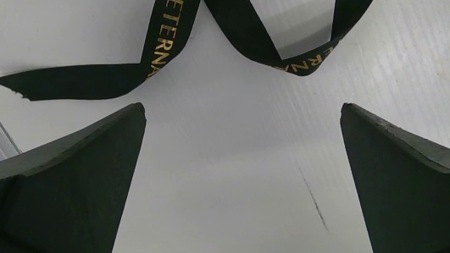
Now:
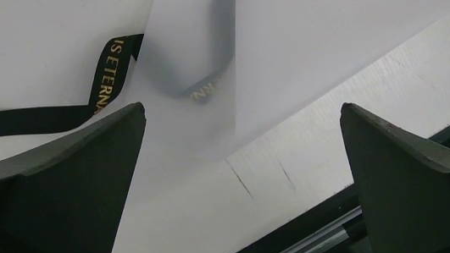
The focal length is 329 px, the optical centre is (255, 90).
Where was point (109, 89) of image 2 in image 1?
[169, 44]
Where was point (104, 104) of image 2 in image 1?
[161, 64]
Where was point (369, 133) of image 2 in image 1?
on the gripper
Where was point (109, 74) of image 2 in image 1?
[170, 23]
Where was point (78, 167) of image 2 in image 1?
on the gripper
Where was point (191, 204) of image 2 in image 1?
[253, 201]
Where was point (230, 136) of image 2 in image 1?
[323, 132]
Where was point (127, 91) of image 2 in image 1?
[191, 48]
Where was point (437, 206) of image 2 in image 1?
on the gripper
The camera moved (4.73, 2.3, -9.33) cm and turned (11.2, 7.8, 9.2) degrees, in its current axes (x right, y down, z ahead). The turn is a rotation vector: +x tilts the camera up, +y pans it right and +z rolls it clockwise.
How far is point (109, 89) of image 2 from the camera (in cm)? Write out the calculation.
In image 1: (169, 44)
Lens distortion: small
With the camera's turn undone = (169, 44) rotated by (-11.2, -7.8, -9.2) degrees = (118, 126)
Disparity in y = 126 - 89 = 37 px
Pixels from centre = 126 - 90 = 36 px
Depth = (focal length * move down - pixels from centre * move ahead) / disparity = (329 * 2.3 - 36 * (-9.33)) / 37 = (756.7 - (-335.88)) / 37 = 1092.58 / 37 = 29.5 cm
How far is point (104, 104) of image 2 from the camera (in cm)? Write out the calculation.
In image 1: (161, 64)
Lens distortion: small
With the camera's turn undone = (161, 64) rotated by (-11.2, -7.8, -9.2) degrees = (111, 149)
Disparity in y = 149 - 104 = 45 px
Pixels from centre = 149 - 90 = 59 px
Depth = (focal length * move down - pixels from centre * move ahead) / disparity = (329 * 2.3 - 59 * (-9.33)) / 45 = (756.7 - (-550.47)) / 45 = 1307.17 / 45 = 29.0 cm
